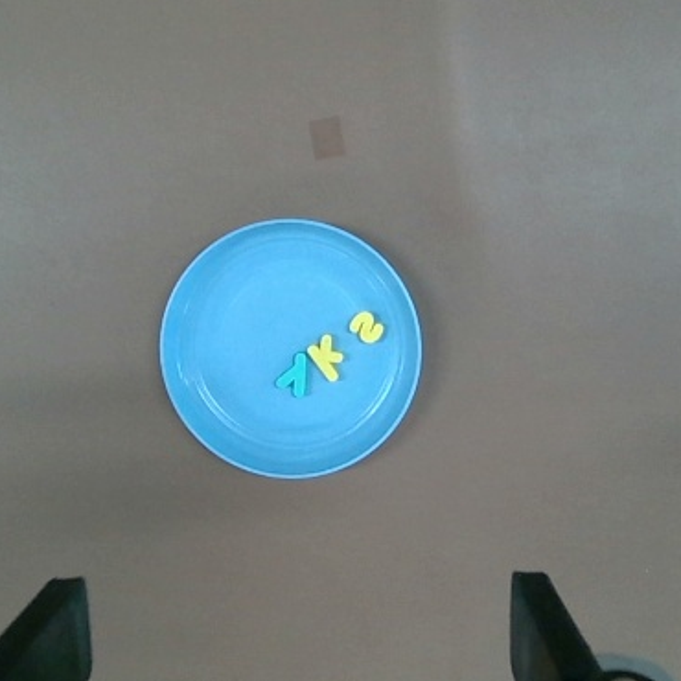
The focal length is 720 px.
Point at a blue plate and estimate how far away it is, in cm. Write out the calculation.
Pixel: (232, 403)
Edge pixels: (159, 348), (422, 348)
Size in pixels = 422 - 159 = 263 px
True size: about 19.9 cm
Depth = focal length * true size / size in pixels = 720 * 19.9 / 263 = 54.5 cm
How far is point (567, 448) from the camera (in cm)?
56.3
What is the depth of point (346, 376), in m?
0.556
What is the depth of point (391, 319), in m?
0.549
